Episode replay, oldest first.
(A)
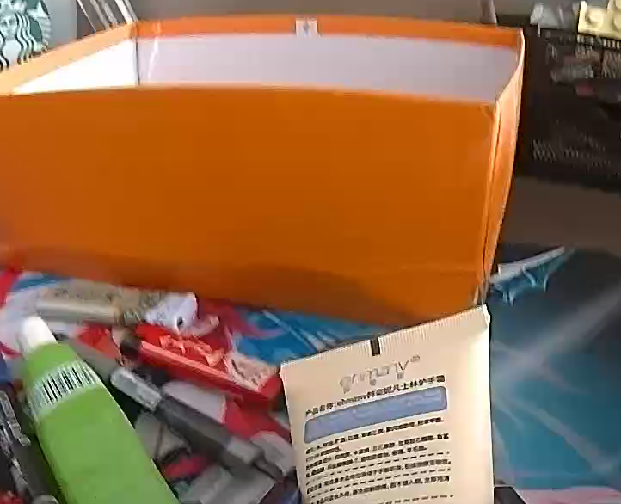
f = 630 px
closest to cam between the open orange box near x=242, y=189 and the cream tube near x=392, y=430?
Going with the cream tube.
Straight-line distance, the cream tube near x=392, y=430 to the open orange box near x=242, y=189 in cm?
About 15.2cm, straight-line.
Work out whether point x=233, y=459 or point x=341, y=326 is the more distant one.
The farther one is point x=341, y=326.
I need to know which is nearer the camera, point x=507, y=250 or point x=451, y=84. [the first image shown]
Point x=507, y=250, I think.
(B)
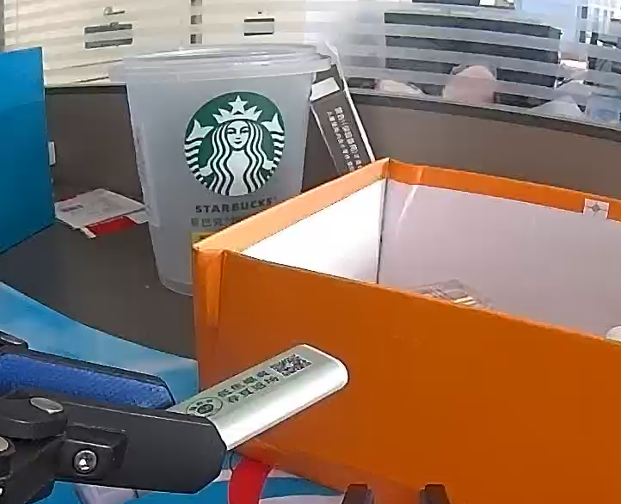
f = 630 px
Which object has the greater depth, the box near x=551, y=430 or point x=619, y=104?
I think point x=619, y=104.
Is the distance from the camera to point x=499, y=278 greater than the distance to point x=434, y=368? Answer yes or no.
Yes.
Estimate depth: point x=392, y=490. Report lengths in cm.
Maybe 25.1cm.
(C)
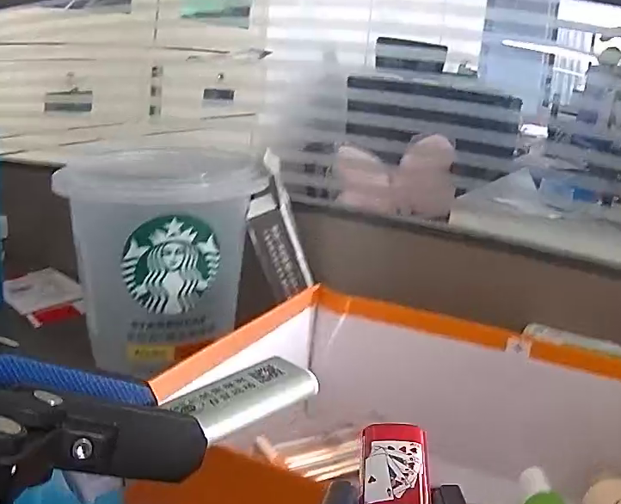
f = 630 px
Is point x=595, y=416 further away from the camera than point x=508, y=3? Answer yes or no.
No.
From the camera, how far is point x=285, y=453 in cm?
Maybe 35.6cm.
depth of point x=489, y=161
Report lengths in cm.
The camera is 49.8cm from point x=489, y=161.
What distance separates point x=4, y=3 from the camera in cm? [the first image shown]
The camera is 43.3cm from point x=4, y=3.
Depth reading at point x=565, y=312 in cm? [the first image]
Roughly 28.4cm.
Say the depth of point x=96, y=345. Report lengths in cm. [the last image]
Estimated at 47.7cm.
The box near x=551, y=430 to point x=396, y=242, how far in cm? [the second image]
Looks like 24.5cm.
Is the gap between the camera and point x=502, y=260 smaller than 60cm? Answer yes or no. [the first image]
Yes.
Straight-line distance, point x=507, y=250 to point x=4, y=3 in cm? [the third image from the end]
The distance is about 40.8cm.
